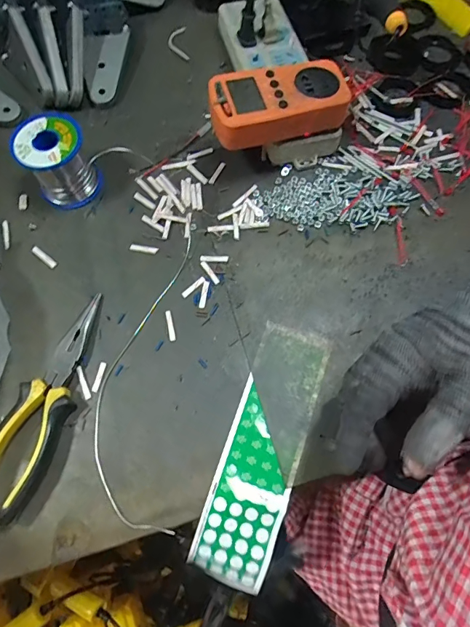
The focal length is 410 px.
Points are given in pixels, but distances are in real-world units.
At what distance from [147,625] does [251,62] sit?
83.4 cm

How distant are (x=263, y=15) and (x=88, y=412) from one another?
1.486ft

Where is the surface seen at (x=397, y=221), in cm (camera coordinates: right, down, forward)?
(16.3, -9.2, 40.9)

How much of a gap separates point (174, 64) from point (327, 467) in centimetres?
49.3

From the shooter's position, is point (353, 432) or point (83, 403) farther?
point (83, 403)

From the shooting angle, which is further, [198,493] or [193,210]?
[193,210]

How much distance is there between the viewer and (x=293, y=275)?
39.1 centimetres

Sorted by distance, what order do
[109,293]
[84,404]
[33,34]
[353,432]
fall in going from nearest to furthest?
1. [353,432]
2. [84,404]
3. [109,293]
4. [33,34]

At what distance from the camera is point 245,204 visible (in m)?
0.417

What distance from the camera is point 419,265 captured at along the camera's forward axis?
39.2 cm

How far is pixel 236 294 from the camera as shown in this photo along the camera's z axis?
387 millimetres

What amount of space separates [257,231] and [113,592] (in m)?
0.661

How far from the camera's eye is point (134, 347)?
0.372 meters

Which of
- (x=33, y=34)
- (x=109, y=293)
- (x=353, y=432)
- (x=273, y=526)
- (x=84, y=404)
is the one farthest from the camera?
(x=33, y=34)

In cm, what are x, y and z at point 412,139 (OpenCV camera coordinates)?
(19.4, -19.0, 44.4)

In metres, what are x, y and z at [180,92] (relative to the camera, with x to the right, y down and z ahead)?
(-0.066, -0.266, 0.491)

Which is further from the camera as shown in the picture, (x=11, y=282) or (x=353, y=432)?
(x=11, y=282)

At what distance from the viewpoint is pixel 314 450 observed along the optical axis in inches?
13.10

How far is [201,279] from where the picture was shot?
39.2 cm

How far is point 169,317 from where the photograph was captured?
0.380m

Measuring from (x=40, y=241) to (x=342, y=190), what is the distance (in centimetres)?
31.4

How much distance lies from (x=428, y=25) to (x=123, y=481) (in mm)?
622

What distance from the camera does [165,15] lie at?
53.4cm
